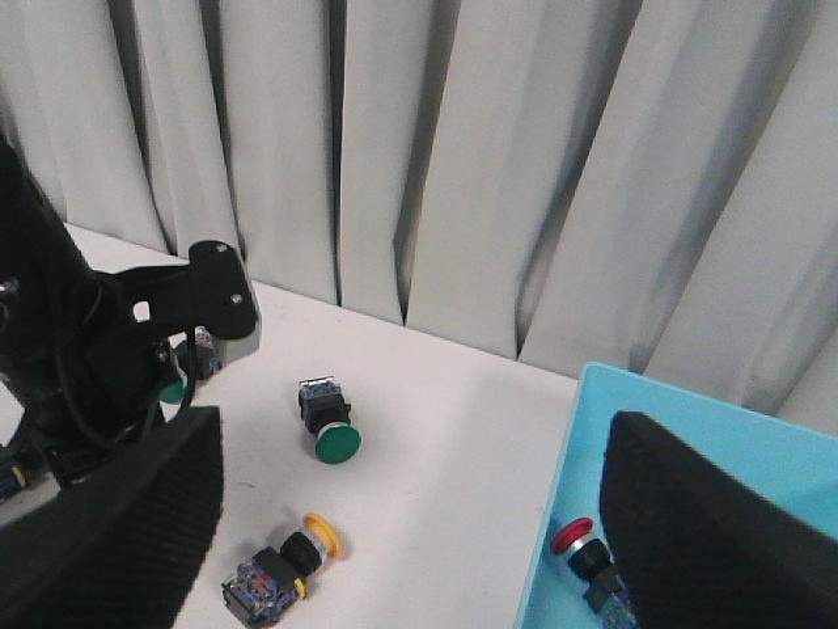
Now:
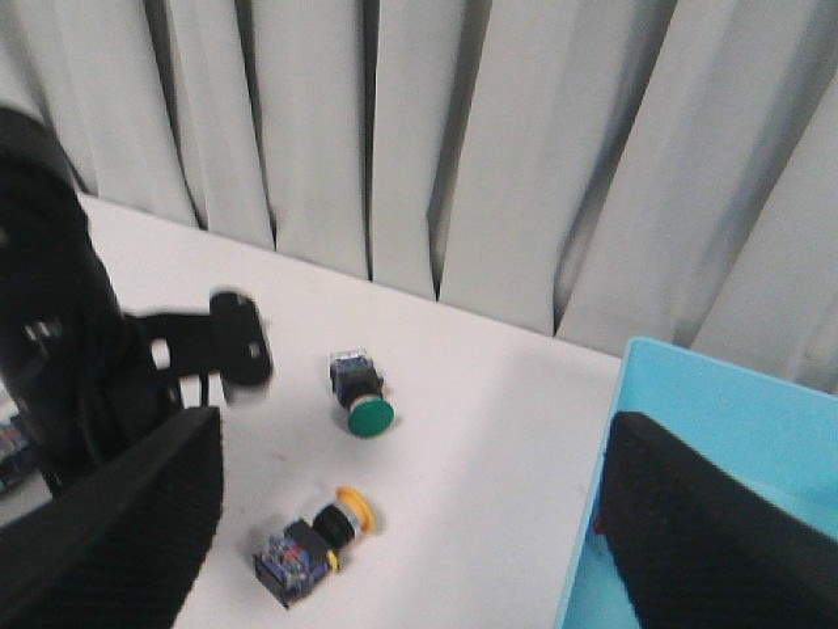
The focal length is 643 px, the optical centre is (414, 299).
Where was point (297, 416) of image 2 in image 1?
[266, 442]
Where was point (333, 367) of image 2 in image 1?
[301, 393]
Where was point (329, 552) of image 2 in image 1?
[297, 579]
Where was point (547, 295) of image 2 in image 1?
[510, 319]
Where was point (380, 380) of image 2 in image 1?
[347, 406]
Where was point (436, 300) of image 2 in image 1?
[403, 325]
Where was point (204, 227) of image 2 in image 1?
[174, 252]
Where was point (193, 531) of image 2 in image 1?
on the gripper
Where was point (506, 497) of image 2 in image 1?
[469, 519]
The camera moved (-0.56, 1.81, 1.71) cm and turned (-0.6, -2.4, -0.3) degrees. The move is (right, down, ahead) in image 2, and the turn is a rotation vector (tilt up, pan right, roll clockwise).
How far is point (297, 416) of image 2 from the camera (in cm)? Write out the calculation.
In image 1: (266, 442)
Lens distortion: small
With the camera's turn undone = (266, 442) rotated by (0.6, 2.4, 0.3) degrees = (294, 433)
Parallax in y = 433 - 416 = 17 px
Pixels from centre = 433 - 299 = 134 px
Depth = (focal length · move down - pixels from centre · move ahead) / parallax = (643 · 1.81 - 134 · 1.71) / 17 = (1163.83 - 229.14) / 17 = 934.69 / 17 = 55.0 cm
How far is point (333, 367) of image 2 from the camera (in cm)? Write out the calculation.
In image 1: (301, 393)
Lens distortion: small
With the camera's turn undone = (301, 393) rotated by (0.6, 2.4, 0.3) degrees = (328, 385)
Parallax in y = 385 - 367 = 18 px
Pixels from centre = 385 - 299 = 86 px
Depth = (focal length · move down - pixels from centre · move ahead) / parallax = (643 · 1.81 - 86 · 1.71) / 18 = (1163.83 - 147.06) / 18 = 1016.77 / 18 = 56.5 cm
